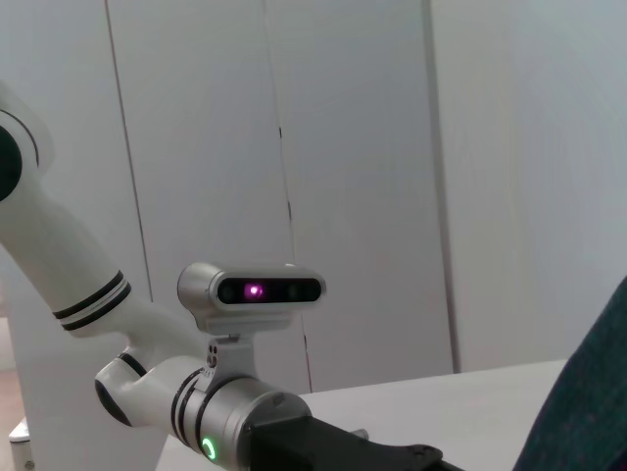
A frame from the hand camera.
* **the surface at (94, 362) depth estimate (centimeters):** 146.8
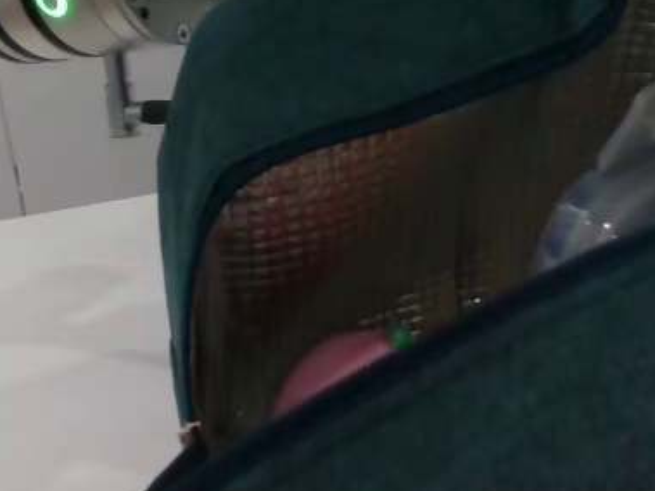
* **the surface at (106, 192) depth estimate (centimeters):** 152.4
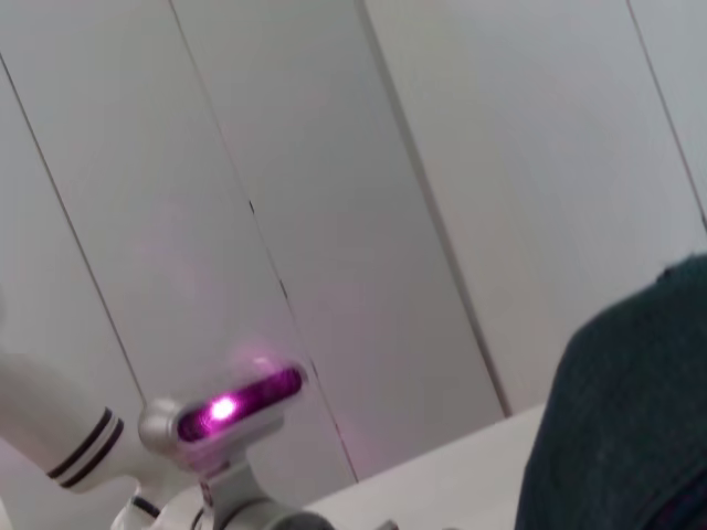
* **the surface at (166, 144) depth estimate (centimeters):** 143.9
